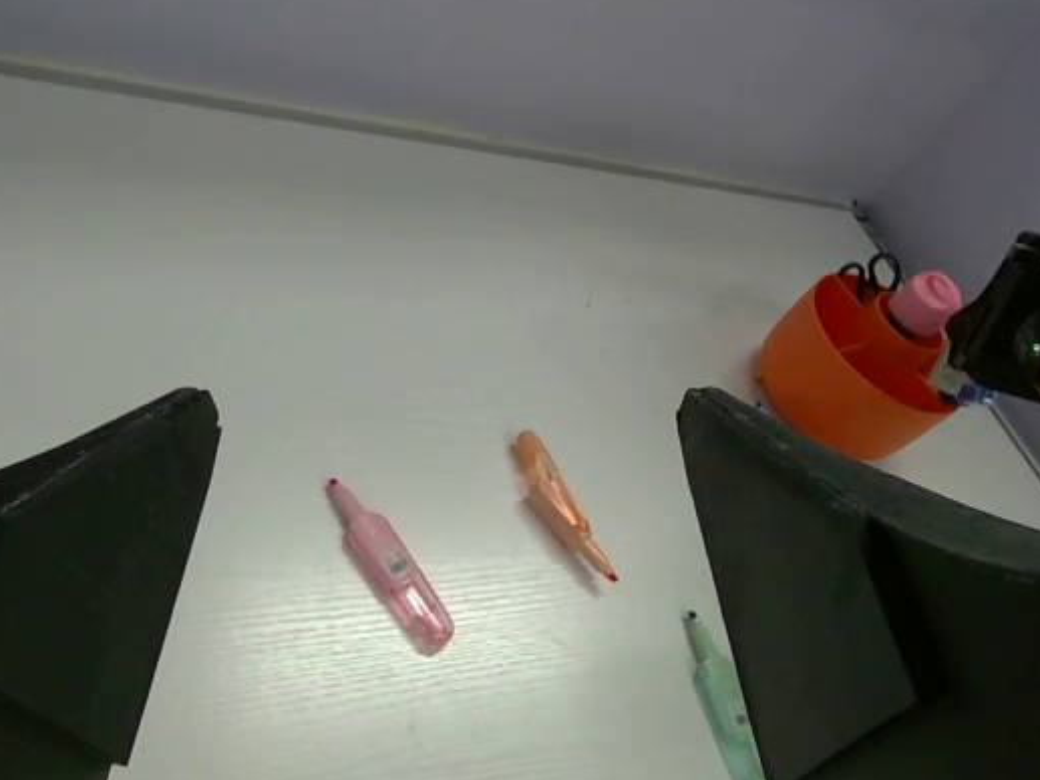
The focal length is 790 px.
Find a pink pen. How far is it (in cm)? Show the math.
Pixel: (375, 543)
Opposite edges: (331, 478), (443, 646)
Size in the image = √((443 - 331)² + (646 - 478)²) = 202 px
True size ≈ 11.8 cm
Distance from the camera = focal length · true size / size in the image = 790 · 11.8 / 202 = 46.1 cm
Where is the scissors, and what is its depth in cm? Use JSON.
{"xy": [870, 286], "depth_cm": 66.9}
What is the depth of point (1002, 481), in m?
0.734
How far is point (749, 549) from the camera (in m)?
0.115
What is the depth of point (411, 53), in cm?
72.7
